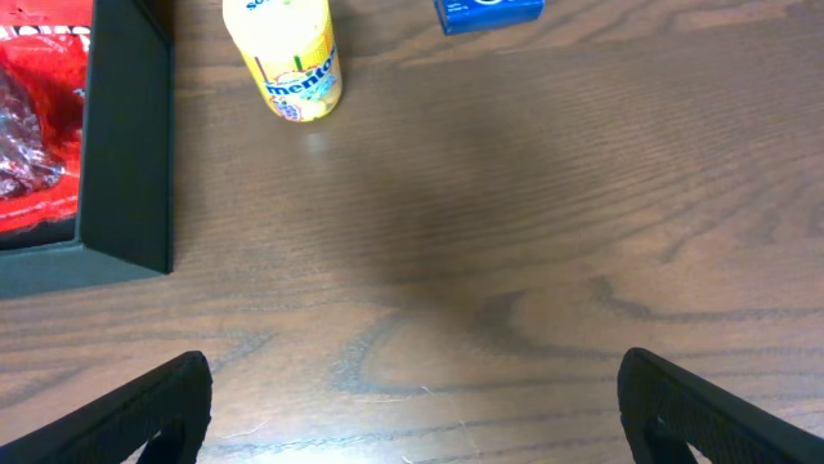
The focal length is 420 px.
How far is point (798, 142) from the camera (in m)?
0.304
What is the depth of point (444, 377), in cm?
25.3
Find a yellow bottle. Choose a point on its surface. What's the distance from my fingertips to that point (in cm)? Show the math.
Where the fingertips would meet: at (407, 383), depth ≈ 9.5 cm
Yellow bottle: at (281, 34), depth ≈ 21.9 cm
Forward = object depth - fingertip depth = 21.9 - 9.5 = 12.4 cm
Right of the fingertips ≈ -6.7 cm
Down from the fingertips ≈ -13.8 cm
Straight-line distance = √(forward² + right² + down²) = √(12.4² + (-6.7)² + (-13.8)²) = 19.7 cm
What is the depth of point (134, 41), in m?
0.259
